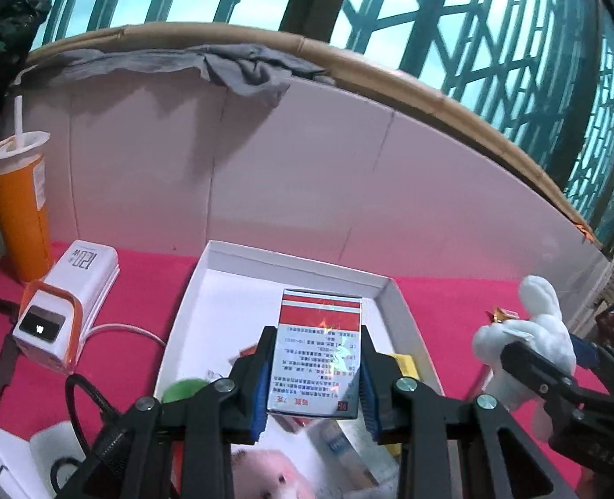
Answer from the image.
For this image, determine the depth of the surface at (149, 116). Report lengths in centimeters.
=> 23.3 cm.
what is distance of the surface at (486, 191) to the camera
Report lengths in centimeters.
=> 40.0 cm.
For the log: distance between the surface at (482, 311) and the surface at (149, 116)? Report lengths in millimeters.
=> 610 mm.
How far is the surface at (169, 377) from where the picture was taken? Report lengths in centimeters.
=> 17.9 cm.
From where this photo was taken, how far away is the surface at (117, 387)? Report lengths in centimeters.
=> 17.0 cm.
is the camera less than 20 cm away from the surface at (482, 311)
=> No.
